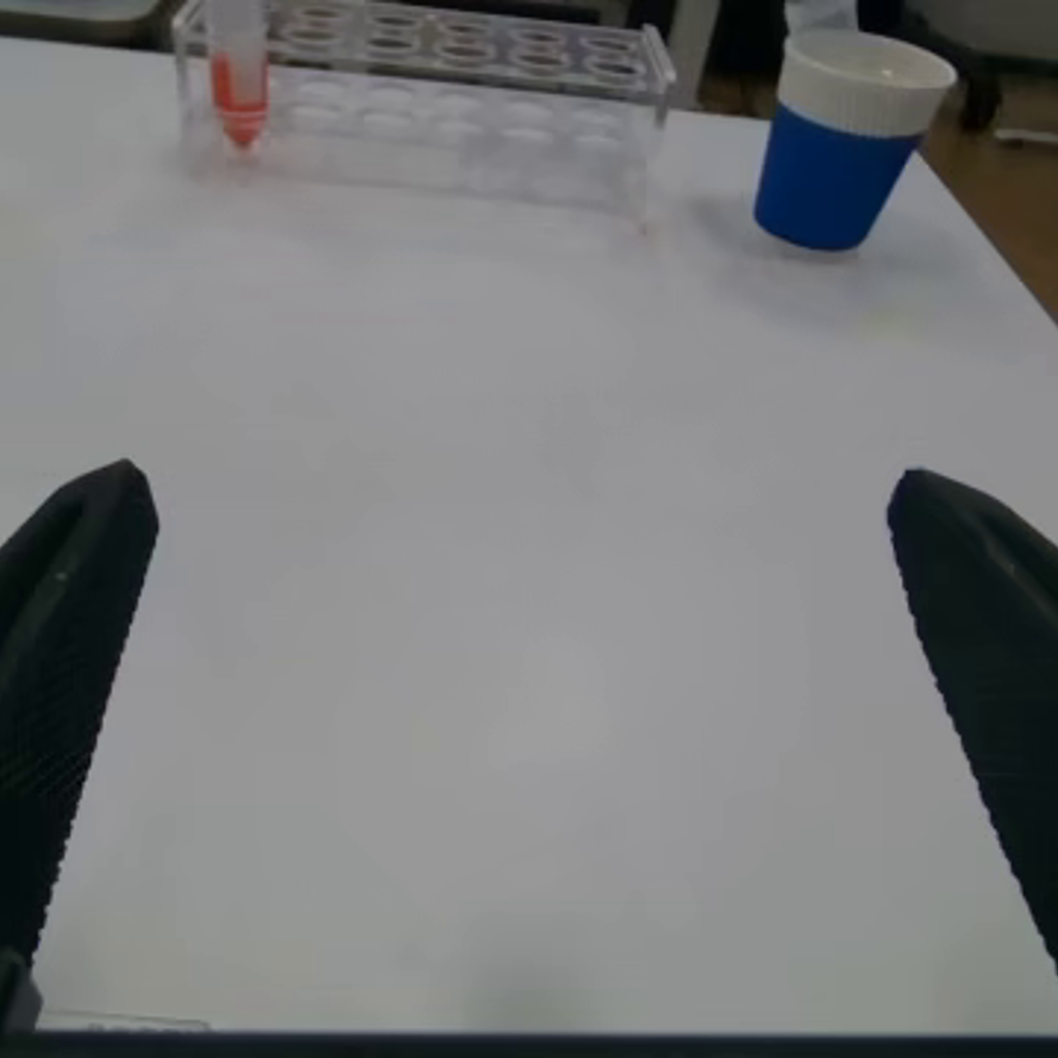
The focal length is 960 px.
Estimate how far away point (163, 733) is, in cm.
26.0
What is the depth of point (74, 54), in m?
0.595
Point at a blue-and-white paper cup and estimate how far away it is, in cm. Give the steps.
Pixel: (865, 86)
Edge pixels: (772, 128), (908, 154)
Size in pixels = sqrt((908 - 772)^2 + (154 - 128)^2) = 138 px
Physical size ≈ 6.3 cm
Distance = focal length * physical size / size in pixels = 960 * 6.3 / 138 = 43.8 cm
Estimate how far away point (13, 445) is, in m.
0.335
